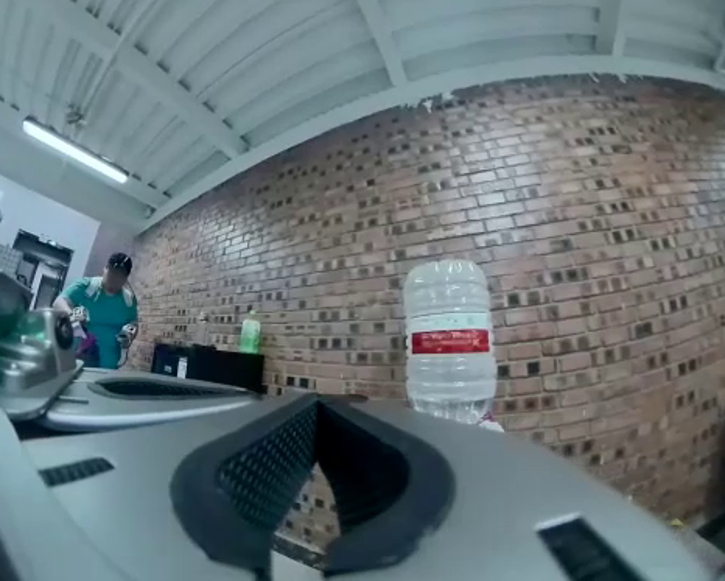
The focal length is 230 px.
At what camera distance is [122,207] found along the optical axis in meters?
2.026

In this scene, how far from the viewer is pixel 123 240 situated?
8.024 feet

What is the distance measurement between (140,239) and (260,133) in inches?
89.01

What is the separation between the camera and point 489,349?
0.568 metres

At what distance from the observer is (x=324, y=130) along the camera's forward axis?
4.470ft

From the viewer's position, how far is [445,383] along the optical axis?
0.547 meters

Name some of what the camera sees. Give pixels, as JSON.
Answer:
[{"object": "person", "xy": [105, 299]}]

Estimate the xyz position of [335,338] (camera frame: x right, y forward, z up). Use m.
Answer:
(-0.114, 0.998, -0.208)

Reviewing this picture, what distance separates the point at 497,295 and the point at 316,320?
2.435 ft

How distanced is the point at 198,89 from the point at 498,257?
7.448 ft

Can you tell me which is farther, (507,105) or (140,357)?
(140,357)

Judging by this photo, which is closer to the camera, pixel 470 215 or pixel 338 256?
pixel 470 215

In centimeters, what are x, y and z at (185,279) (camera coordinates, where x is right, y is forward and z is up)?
(-138.3, 152.7, 7.4)

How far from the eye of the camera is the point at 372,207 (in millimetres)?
1090

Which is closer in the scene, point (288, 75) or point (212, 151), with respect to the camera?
point (288, 75)

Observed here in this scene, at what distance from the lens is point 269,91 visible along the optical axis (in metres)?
1.338

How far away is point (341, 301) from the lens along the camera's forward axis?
1031 mm

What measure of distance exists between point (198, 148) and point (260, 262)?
1653 millimetres
